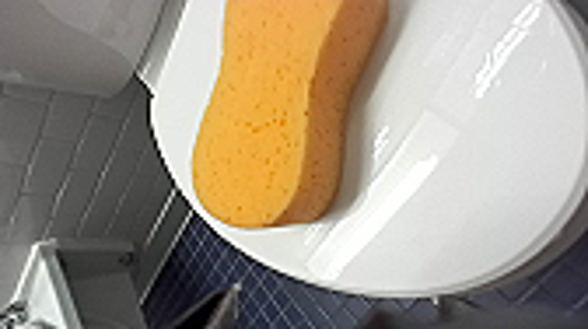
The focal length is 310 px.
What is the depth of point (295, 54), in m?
0.21
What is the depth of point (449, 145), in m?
0.21
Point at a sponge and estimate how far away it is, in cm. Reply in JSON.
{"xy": [299, 43], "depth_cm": 21.2}
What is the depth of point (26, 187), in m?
0.70
